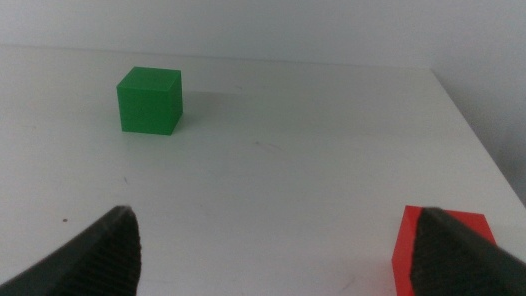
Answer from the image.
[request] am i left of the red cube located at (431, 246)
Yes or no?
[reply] yes
